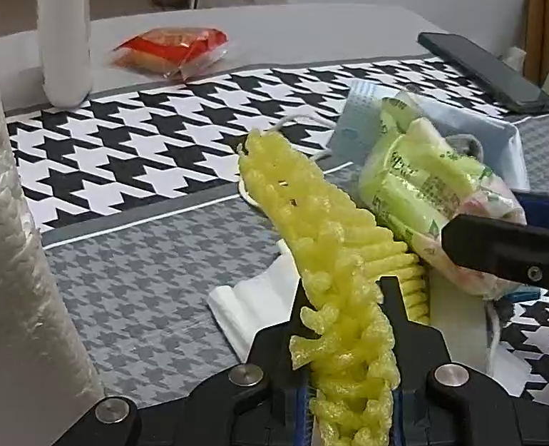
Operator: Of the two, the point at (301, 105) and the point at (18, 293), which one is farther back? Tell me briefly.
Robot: The point at (301, 105), it's more distant.
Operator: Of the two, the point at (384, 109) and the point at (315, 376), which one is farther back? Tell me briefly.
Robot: The point at (384, 109), it's more distant.
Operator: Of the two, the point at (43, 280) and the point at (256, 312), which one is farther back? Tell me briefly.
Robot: The point at (256, 312), it's more distant.
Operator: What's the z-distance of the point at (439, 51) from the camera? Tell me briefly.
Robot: 42.0 centimetres or so.
